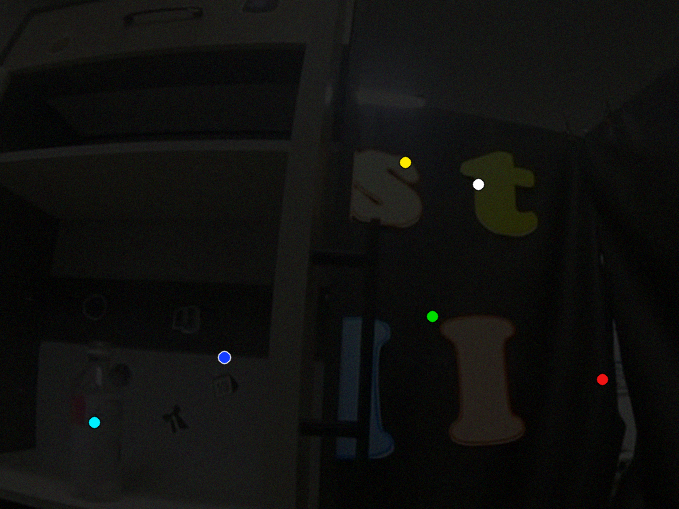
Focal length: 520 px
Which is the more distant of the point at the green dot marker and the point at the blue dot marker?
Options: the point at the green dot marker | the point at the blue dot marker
the point at the green dot marker
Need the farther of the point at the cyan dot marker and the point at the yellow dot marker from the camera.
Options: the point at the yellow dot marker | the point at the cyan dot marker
the point at the yellow dot marker
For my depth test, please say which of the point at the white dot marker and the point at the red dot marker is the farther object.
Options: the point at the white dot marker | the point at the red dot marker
the point at the white dot marker
